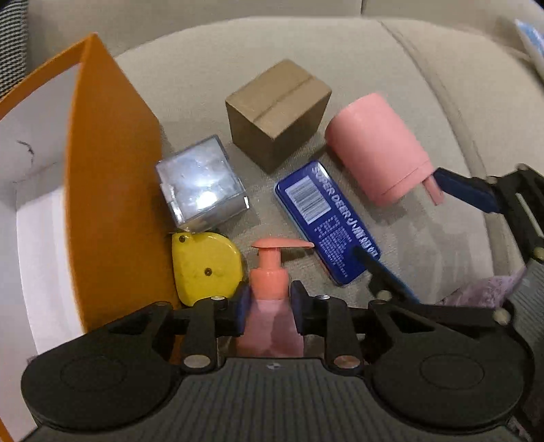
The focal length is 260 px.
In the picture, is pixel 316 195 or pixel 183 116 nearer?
pixel 316 195

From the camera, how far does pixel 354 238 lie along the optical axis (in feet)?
0.576

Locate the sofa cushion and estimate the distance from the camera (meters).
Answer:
(374, 67), 0.246 meters

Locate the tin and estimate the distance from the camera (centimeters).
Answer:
(327,221), 17.7 centimeters

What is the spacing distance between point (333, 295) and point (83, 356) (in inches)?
6.71

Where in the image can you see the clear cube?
(202, 183)

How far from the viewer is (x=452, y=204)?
0.683 ft

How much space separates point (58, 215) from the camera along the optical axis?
0.185 metres

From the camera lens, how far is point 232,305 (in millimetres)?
106

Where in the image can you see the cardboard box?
(277,113)

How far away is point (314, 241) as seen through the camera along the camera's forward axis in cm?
17.5

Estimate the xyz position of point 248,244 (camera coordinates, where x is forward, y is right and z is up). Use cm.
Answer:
(18.9, -1.7, -1.7)

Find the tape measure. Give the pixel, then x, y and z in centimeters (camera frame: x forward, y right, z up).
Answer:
(203,265), at (16.3, -4.5, -2.9)

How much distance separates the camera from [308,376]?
5.4cm

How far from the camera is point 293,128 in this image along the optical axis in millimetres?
159

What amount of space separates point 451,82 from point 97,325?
16.61 inches

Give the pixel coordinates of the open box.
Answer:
(111, 190)

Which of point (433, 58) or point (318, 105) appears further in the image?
point (433, 58)

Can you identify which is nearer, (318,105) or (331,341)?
(331,341)

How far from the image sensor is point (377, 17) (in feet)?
0.934

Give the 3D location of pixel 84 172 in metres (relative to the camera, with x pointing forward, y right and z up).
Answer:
(0.087, -0.081, 0.022)

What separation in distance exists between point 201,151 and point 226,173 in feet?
0.075

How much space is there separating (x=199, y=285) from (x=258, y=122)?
0.111 metres
